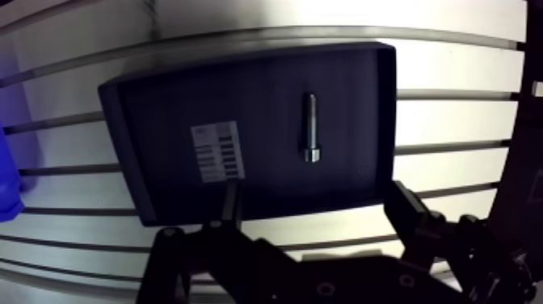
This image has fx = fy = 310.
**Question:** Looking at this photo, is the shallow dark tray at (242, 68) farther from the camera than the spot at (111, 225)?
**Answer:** No

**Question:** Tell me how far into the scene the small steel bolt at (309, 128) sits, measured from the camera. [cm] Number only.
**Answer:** 22.6

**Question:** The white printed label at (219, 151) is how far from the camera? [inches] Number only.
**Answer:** 9.6

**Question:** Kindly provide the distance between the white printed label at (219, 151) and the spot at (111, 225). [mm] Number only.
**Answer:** 150

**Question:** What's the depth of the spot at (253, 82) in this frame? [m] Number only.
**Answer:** 0.220

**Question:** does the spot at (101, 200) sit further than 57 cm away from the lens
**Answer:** No

